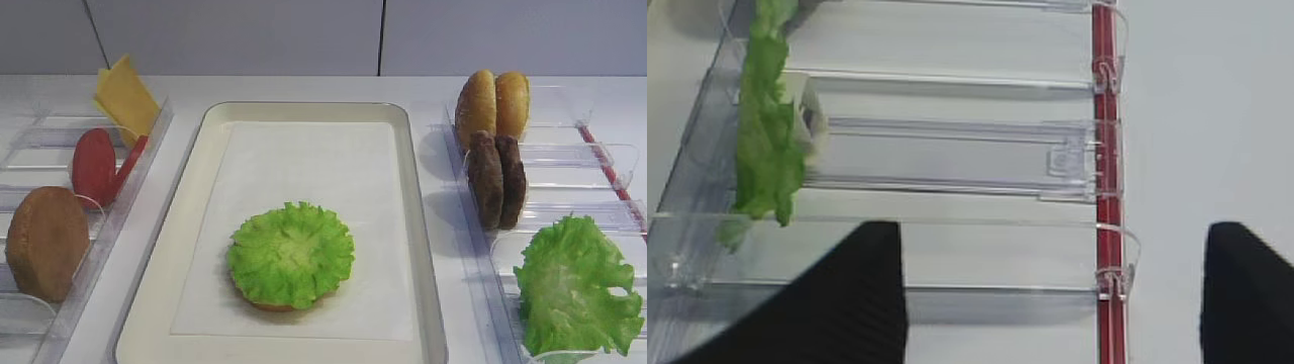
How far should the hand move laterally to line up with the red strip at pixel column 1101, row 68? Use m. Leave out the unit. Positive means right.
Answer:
0.023
